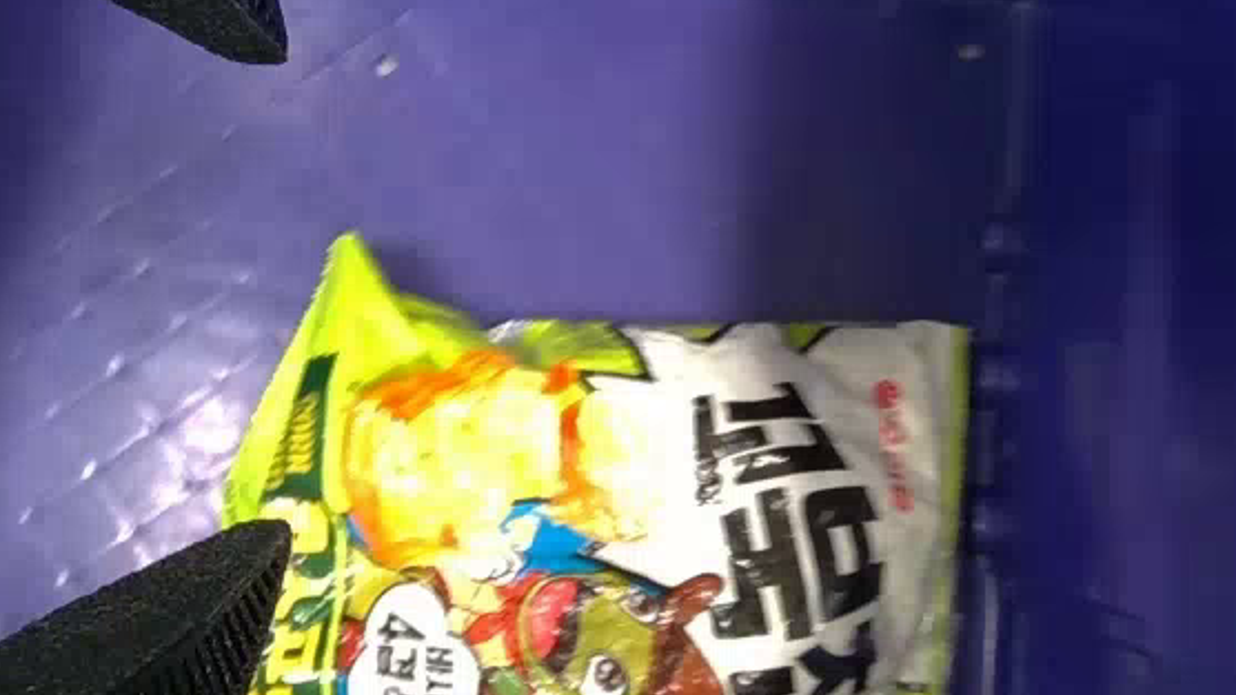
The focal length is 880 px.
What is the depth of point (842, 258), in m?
0.326
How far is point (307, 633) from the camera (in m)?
0.252
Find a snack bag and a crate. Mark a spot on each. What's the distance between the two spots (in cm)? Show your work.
Snack bag: pixel (637, 558), depth ≈ 25.3 cm
Crate: pixel (819, 38), depth ≈ 34.3 cm
Difference in the image plane ≈ 19.0 cm
Depth difference = 34.3 − 25.3 = 9.0 cm
Distance = √(difference in the image plane² + depth difference²) = √(19.0² + 9.0²) = 21.0 cm
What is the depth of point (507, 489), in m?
0.254
